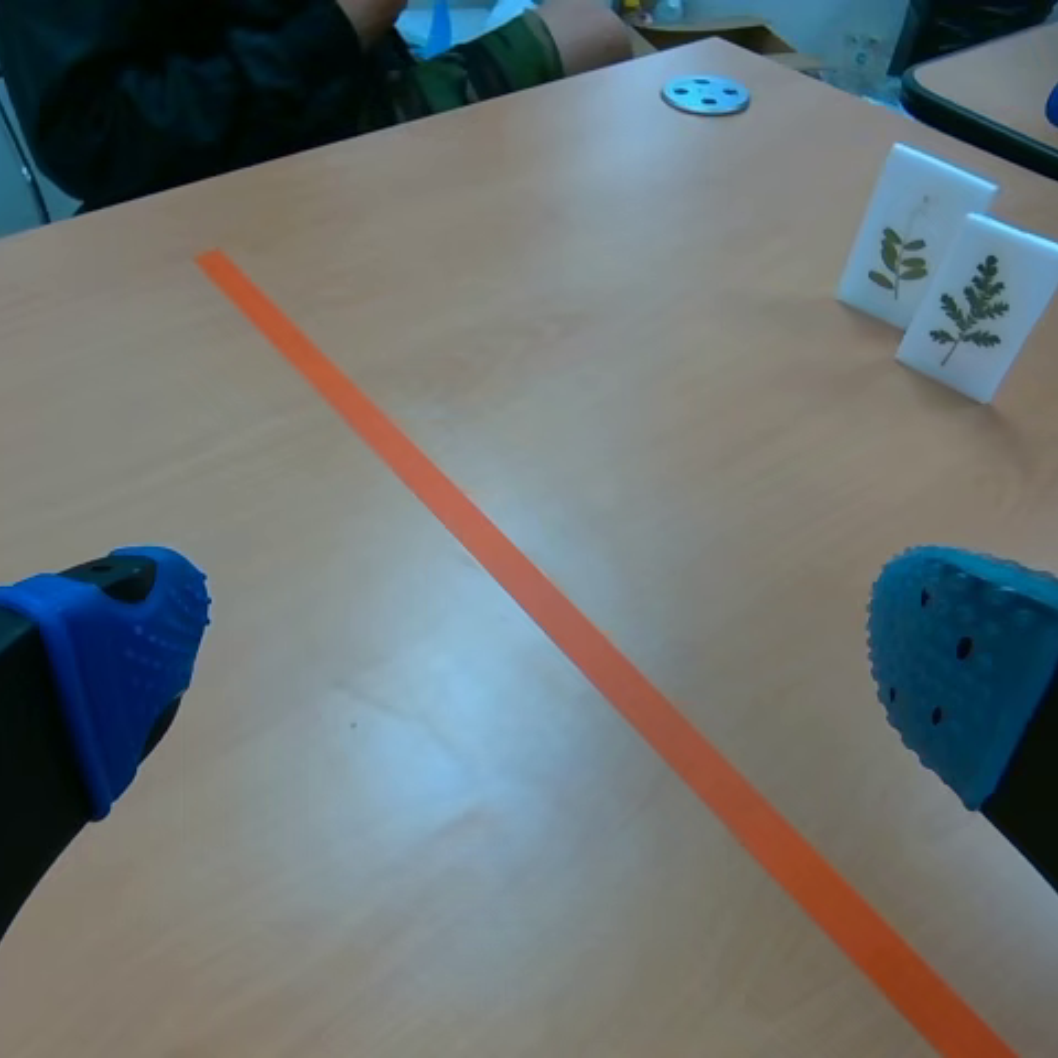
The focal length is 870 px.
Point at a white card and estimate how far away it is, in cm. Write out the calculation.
Position in the image: (920, 203)
Edges: (879, 318), (946, 165)
Apparent span = sqrt((946 - 879)**2 + (318 - 165)**2) = 167 px
Real span ~ 9.0 cm
Depth = focal length * real span / apparent span = 870 * 9.0 / 167 = 46.9 cm
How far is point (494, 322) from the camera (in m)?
0.501
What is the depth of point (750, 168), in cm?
63.3
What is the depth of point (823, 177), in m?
0.630
